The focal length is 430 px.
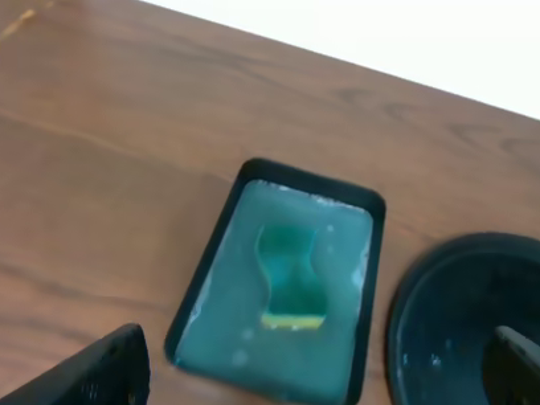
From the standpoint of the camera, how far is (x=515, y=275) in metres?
0.517

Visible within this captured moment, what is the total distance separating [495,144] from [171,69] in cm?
54.6

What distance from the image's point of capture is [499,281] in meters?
0.511

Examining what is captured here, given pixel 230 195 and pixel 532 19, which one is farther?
pixel 532 19

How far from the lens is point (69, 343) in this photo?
433 millimetres

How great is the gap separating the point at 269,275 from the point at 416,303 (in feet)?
0.563

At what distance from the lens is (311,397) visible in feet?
1.363

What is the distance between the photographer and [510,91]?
70.7cm

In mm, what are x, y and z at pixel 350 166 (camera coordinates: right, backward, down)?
(117, -615, -53)

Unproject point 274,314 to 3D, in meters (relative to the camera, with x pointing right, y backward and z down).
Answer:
(0.006, -0.440, 0.113)

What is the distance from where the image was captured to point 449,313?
18.82 inches

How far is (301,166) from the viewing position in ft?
1.987

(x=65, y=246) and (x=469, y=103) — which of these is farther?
(x=469, y=103)

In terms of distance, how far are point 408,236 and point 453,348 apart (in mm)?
153

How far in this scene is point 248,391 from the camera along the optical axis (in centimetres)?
41.8

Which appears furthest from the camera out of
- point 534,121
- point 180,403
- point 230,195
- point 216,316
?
point 534,121

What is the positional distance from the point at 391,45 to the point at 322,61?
0.408 feet

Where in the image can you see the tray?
(347, 249)
